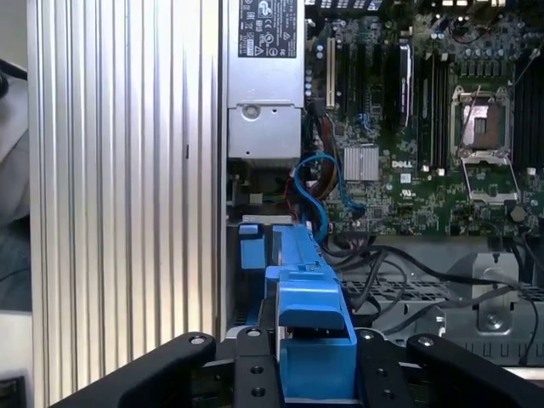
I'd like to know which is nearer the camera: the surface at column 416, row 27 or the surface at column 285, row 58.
The closer one is the surface at column 285, row 58.
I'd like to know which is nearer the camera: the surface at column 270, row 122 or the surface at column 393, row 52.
The closer one is the surface at column 270, row 122.
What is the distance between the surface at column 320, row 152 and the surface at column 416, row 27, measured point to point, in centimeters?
My estimate is 19.7 centimetres.
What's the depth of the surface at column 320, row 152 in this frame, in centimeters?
I'd say 42.2 centimetres.
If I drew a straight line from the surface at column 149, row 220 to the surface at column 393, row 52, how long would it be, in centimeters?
About 37.8 centimetres.
